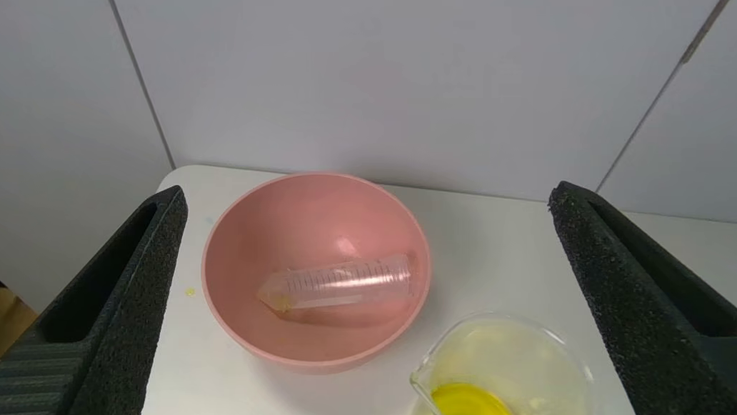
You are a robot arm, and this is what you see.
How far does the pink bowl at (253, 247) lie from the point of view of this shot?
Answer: 345 mm.
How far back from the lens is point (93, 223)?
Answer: 550 mm.
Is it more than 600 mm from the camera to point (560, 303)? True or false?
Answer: False.
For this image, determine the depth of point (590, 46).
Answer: 319 mm.
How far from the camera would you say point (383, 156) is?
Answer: 414 mm.
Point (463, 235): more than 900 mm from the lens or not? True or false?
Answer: False.
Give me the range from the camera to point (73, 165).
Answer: 464 mm.
